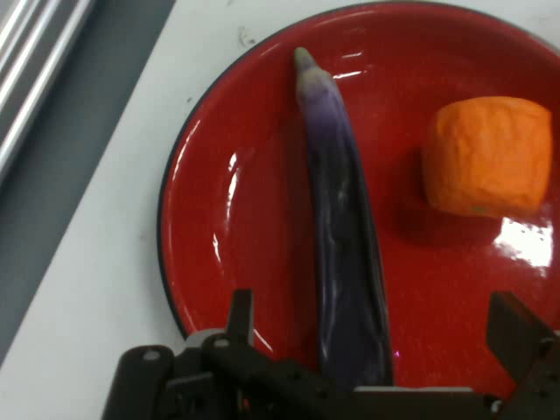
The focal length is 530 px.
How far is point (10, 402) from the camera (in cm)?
29.7
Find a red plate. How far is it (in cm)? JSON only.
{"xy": [237, 184], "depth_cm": 31.1}
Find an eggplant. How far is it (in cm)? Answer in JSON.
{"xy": [343, 220], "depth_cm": 25.8}
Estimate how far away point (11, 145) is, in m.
0.35
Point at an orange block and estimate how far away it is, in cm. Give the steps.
Pixel: (489, 157)
Opposite edges: (487, 96), (487, 217)
Size in pixels = 217 - 96 = 121 px
Physical size ≈ 5.7 cm
Depth = focal length × physical size / size in pixels = 530 × 5.7 / 121 = 25.0 cm
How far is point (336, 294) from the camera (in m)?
0.25
